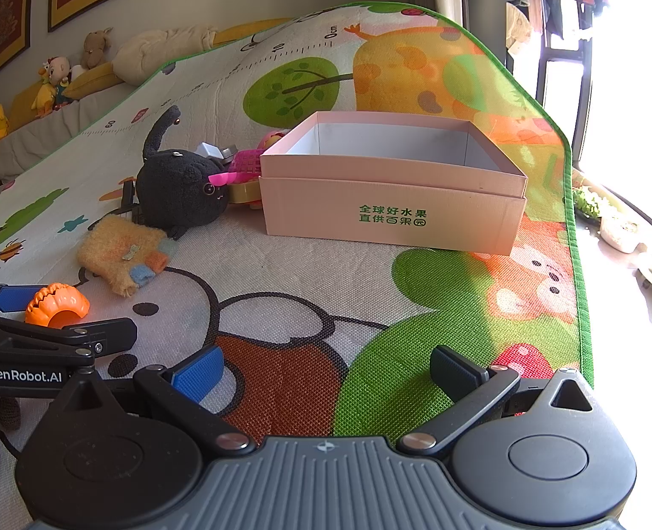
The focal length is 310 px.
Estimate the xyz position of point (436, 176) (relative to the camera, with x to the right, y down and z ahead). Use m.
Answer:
(0.075, -0.061, 0.202)

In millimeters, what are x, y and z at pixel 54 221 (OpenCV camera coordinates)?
(-379, -63, 320)

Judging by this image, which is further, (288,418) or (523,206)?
(523,206)

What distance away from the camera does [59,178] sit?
48.4cm

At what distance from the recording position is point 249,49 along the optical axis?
0.61m

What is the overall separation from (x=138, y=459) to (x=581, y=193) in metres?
2.40

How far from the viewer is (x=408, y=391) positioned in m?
0.14

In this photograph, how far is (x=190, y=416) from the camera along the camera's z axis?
0.201 ft

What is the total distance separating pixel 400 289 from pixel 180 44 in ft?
3.58

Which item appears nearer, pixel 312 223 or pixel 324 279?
pixel 324 279

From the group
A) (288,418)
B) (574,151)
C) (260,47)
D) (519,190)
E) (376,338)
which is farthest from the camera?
(574,151)

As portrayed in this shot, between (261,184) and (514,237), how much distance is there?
0.20 metres

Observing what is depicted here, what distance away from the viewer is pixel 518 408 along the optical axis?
0.250 ft

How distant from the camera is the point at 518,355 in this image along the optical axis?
15.0 centimetres

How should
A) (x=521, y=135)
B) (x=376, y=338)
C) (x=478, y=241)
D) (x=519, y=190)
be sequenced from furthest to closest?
(x=521, y=135) → (x=478, y=241) → (x=519, y=190) → (x=376, y=338)

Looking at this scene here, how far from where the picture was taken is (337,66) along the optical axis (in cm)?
42.1

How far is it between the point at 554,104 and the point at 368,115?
305.0 centimetres

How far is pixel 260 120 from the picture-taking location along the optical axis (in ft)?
1.51

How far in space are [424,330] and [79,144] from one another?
0.85 m

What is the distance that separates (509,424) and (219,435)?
0.06 metres

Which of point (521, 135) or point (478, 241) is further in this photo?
point (521, 135)

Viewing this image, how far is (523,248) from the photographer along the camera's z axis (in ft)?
0.80

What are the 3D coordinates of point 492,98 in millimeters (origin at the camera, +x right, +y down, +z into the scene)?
(253, -253, 385)
